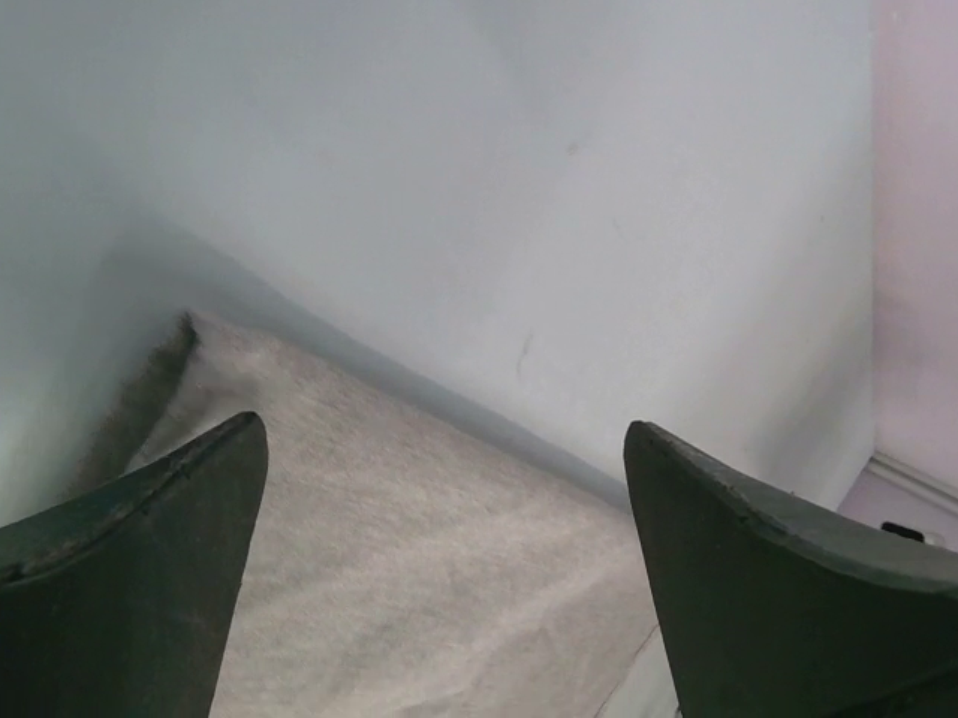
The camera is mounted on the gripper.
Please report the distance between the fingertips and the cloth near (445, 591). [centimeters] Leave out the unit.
14.3
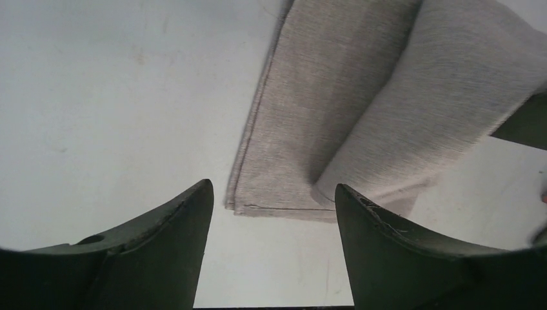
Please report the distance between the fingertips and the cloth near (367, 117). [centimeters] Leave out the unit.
15.1
